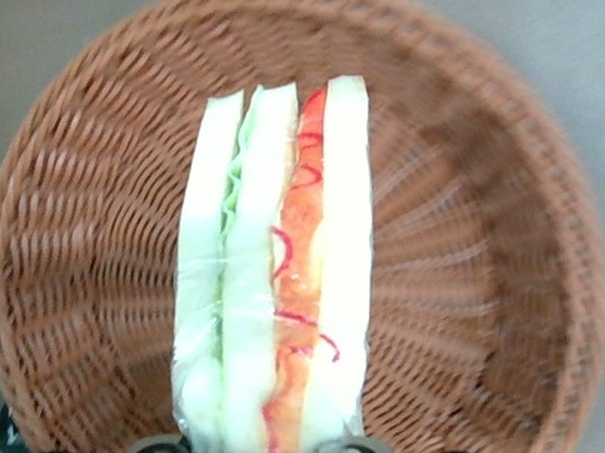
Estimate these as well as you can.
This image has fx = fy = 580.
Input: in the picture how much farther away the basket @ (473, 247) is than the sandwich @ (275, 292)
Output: 14.9 centimeters
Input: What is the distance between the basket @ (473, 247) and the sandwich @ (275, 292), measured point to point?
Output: 17.5 centimeters
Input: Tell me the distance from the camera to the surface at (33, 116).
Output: 27.3 centimeters
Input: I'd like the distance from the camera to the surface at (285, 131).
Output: 16.4 centimeters
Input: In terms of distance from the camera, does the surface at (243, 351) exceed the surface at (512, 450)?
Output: no
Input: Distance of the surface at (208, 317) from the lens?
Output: 13.7 centimeters
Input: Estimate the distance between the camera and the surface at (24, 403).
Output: 29.1 centimeters
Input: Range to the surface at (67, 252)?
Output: 31.0 centimeters
